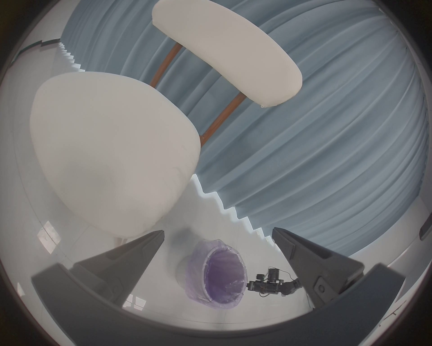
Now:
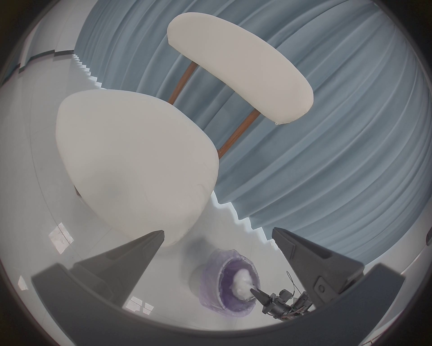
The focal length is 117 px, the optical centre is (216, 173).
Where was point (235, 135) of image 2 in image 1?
[219, 120]
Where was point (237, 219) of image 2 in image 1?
[223, 208]
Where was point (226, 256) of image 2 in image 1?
[210, 247]
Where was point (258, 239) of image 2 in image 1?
[244, 228]
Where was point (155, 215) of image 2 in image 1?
[122, 200]
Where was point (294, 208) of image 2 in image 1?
[280, 197]
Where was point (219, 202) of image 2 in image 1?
[204, 191]
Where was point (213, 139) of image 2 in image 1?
[196, 125]
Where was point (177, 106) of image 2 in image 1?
[160, 90]
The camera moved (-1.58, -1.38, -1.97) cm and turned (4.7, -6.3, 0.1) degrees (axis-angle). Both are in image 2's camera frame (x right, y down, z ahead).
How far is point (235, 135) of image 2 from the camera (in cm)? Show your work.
In image 1: (219, 120)
Lens distortion: small
Corrected for the turn = (219, 120) rotated by (-4.7, 6.3, -0.1) degrees = (232, 131)
Shift in y = 131 - 135 = -4 px, too small to triangulate
Estimated depth: about 41.3 cm
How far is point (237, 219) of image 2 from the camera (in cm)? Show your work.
In image 1: (223, 208)
Lens distortion: small
Corrected for the turn = (223, 208) rotated by (-4.7, 6.3, -0.1) degrees = (237, 219)
Shift in x = 237 - 237 = 0 px, too small to triangulate
Estimated depth: about 86.7 cm
